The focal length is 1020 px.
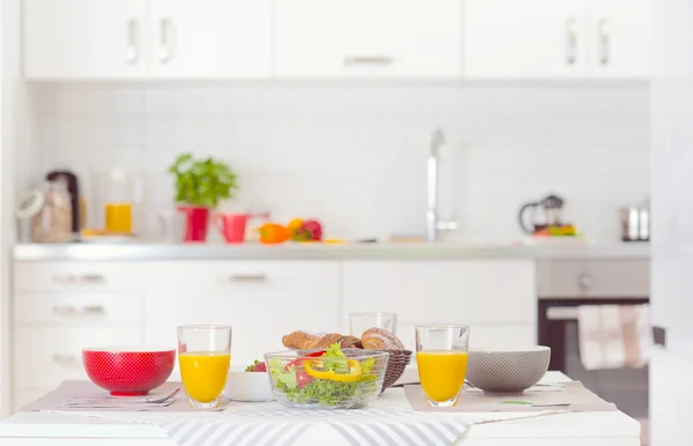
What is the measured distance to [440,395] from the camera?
4.33ft

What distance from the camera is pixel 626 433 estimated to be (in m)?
1.22

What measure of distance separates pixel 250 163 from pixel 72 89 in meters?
0.76

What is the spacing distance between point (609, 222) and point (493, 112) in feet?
2.08

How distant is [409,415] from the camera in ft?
4.12

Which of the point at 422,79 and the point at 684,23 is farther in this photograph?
the point at 422,79

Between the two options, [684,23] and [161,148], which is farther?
[161,148]

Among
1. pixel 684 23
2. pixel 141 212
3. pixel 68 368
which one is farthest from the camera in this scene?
pixel 141 212

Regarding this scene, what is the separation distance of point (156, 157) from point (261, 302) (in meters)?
0.97

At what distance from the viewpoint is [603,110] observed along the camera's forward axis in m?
4.04

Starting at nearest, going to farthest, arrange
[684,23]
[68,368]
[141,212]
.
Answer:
[684,23] < [68,368] < [141,212]

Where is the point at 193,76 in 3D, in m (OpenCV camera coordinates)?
(-0.56, -0.53, 3.70)

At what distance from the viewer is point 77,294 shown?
11.1ft

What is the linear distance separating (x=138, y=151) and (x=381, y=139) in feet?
3.18

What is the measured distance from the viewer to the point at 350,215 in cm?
403

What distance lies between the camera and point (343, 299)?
3381 millimetres

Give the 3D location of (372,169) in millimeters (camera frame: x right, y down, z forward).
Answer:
(103, -213, 4039)

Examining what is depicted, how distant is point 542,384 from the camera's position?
1575 millimetres

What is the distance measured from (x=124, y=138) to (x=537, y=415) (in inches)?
119

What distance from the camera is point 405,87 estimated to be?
403 centimetres

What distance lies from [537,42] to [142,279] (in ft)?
5.39

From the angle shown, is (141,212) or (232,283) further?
(141,212)

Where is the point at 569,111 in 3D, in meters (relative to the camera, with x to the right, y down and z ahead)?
(0.89, -0.44, 4.04)
